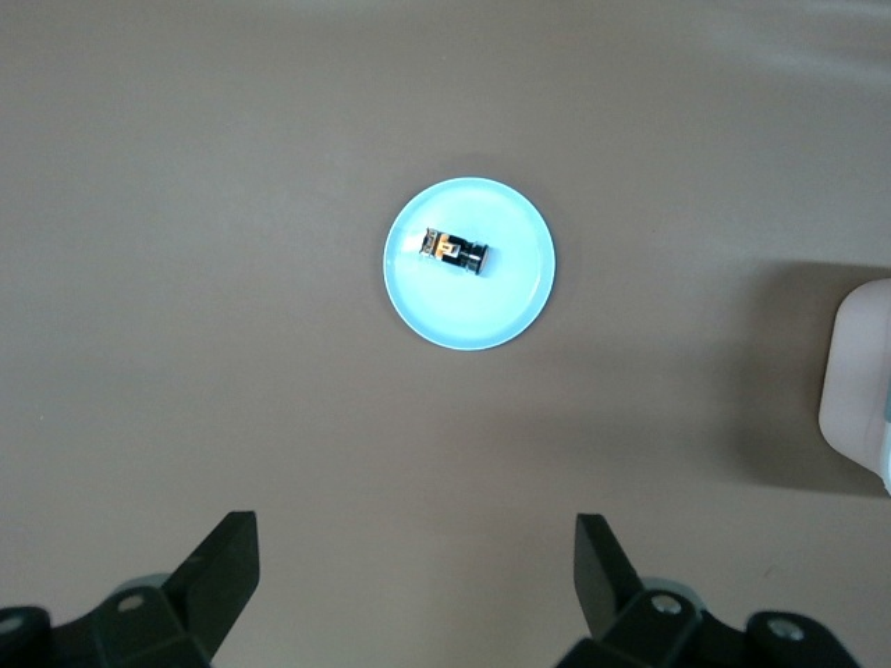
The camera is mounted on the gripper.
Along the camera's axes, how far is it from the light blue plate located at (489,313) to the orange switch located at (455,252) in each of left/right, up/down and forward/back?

3.8 centimeters left; 6.2 centimeters up; 4.1 centimeters back

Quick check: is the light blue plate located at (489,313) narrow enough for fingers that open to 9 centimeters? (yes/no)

No

